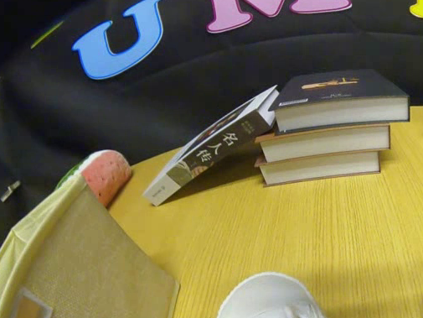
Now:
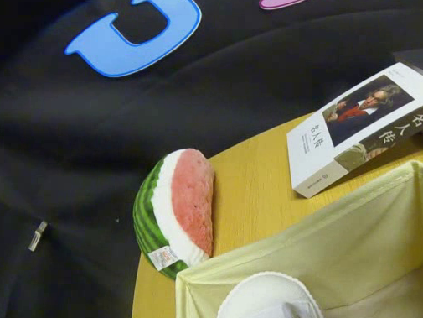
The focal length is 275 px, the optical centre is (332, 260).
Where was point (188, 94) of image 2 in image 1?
[139, 103]
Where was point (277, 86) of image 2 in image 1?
[206, 106]
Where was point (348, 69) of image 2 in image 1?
hidden
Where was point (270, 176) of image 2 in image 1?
hidden
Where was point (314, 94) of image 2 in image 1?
hidden
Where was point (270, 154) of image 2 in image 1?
hidden
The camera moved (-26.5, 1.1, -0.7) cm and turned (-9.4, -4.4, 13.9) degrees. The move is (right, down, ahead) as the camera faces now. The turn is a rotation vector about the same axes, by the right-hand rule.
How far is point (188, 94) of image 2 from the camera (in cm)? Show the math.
In image 1: (139, 103)
Lens distortion: too large to triangulate
Depth by eye ≈ 44.8 cm
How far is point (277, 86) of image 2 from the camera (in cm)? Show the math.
In image 1: (206, 106)
Lens distortion: too large to triangulate
Depth by eye ≈ 50.1 cm
